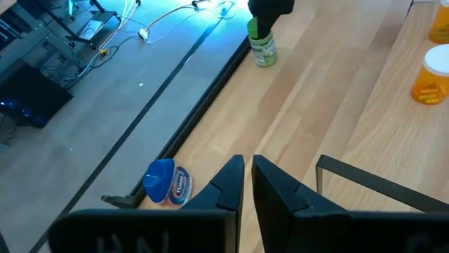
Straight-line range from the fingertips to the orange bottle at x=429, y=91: 32.4 centimeters.
